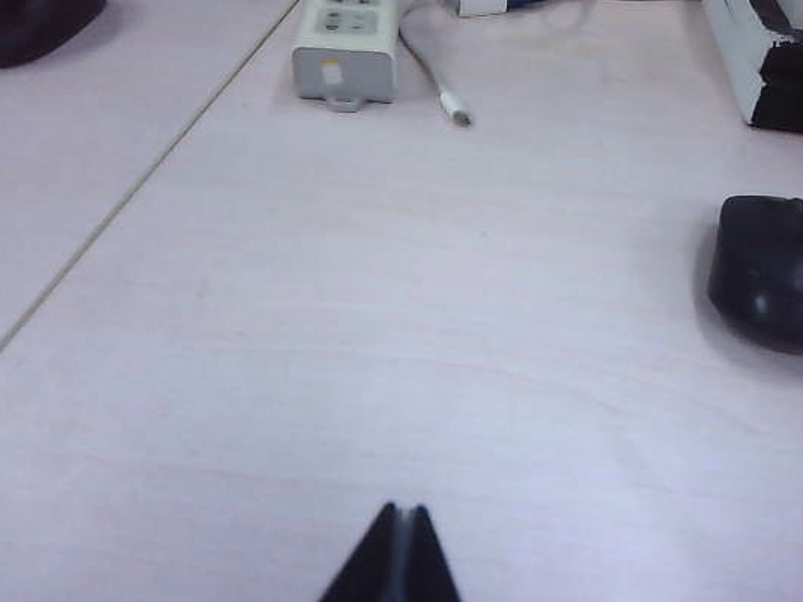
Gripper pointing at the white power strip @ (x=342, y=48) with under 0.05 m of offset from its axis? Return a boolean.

false

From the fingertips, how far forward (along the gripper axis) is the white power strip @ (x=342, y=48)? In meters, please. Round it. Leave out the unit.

0.32

